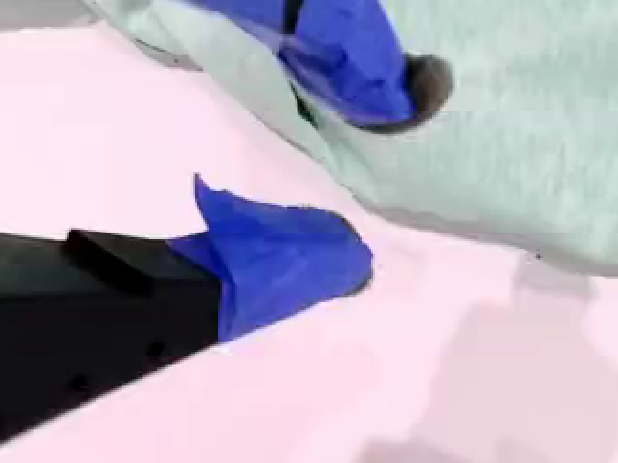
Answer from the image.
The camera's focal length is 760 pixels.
the depth at point x=199, y=121, in centimeters? Digits only. -> 21.9
How far back from the lens is point x=574, y=280, in centimeters? Digits only. -> 14.5
What distance separates point x=152, y=429 from the camera, in centimeters? Digits only. -> 21.4
